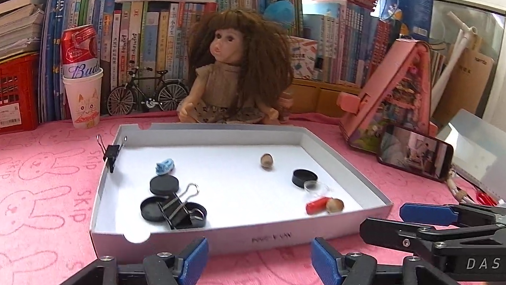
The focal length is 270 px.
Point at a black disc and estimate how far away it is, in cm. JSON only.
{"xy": [164, 185], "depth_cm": 27.4}
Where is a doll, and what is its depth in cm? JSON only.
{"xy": [235, 71], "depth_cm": 43.7}
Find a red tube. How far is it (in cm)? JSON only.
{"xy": [316, 205], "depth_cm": 29.2}
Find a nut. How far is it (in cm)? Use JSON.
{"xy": [267, 161], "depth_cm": 36.2}
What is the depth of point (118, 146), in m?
0.276
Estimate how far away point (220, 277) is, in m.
0.196
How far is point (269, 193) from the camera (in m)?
0.313
